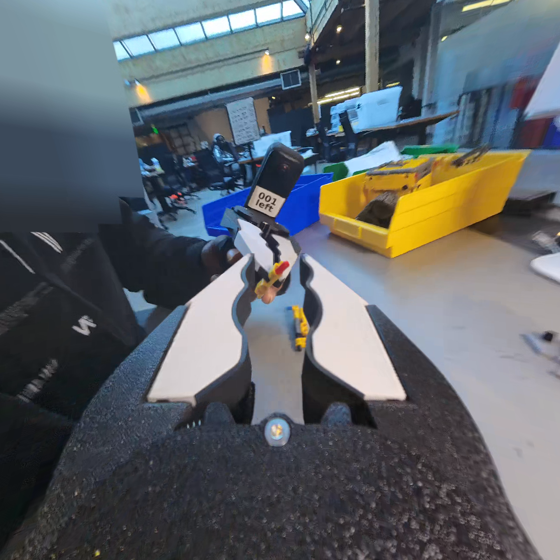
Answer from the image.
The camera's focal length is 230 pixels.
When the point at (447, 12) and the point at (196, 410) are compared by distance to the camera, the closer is the point at (196, 410).
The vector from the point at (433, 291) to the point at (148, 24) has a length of 222.3 inches.
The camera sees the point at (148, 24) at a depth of 143.1 inches.
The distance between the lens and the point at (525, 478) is 5.7 inches.
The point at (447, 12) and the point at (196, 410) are 280.1 inches apart.
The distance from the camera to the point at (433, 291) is 12.0 inches.
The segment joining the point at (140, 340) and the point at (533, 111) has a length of 22.4 inches.
